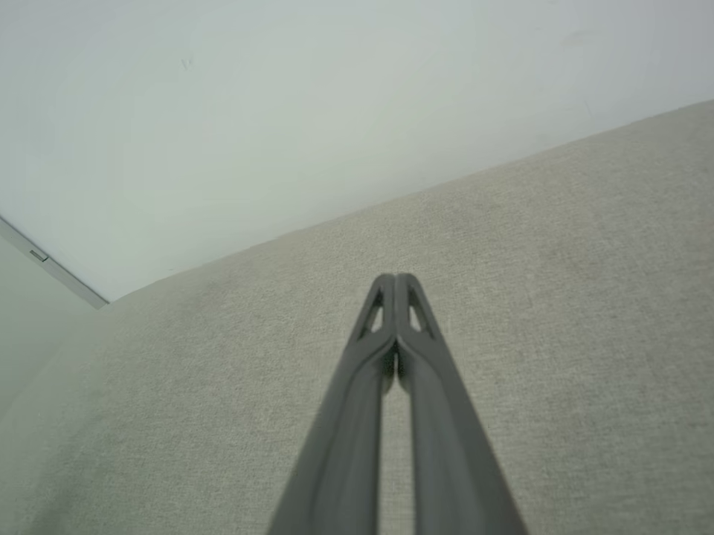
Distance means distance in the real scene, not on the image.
Work out how far the spot at pixel (104, 90) is from the spot at pixel (400, 473).
Answer: 76.1 cm.
camera to the spot at pixel (400, 473) distance pls
Answer: 20.9 cm.
how far the spot at pixel (430, 347) from the spot at pixel (625, 277)
Answer: 22.2 cm.
From where this photo was taken, how far away is the spot at pixel (656, 206)?
Answer: 25.9 cm.
Compute the depth of the spot at pixel (195, 113) in camera coordinates.
Answer: 63.9 cm.
